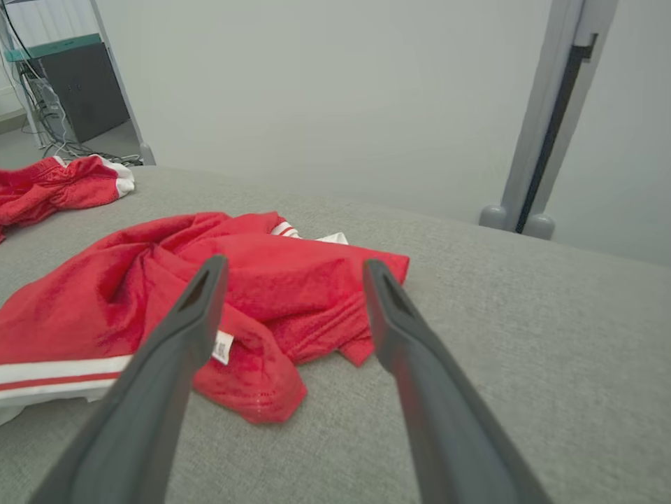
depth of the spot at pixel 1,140 approximately 80.5 in
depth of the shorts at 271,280 approximately 7.8 in
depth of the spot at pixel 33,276 approximately 11.4 in
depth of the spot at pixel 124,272 approximately 8.3 in
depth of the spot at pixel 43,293 approximately 6.8 in
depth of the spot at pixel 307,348 approximately 8.0 in
